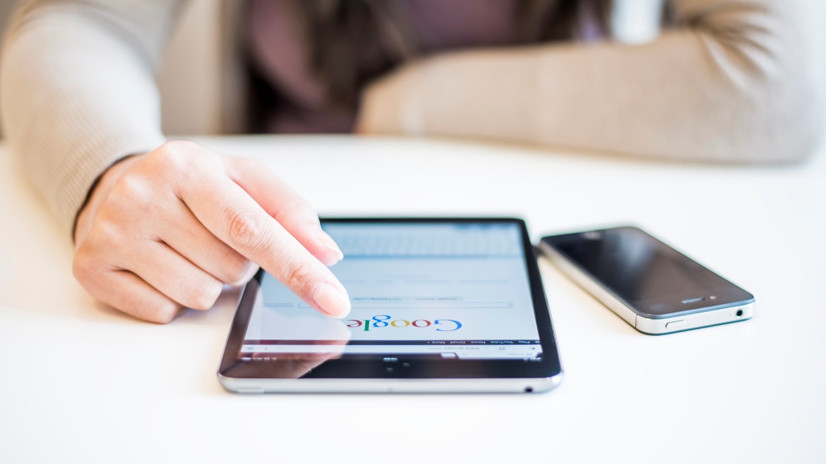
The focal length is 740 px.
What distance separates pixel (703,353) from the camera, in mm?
311 mm

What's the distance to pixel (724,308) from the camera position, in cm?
32.8 cm

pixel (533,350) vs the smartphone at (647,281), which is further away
The smartphone at (647,281)

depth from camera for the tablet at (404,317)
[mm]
320 mm

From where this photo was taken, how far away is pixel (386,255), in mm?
372 mm

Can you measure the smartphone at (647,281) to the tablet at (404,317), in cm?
11.9 cm

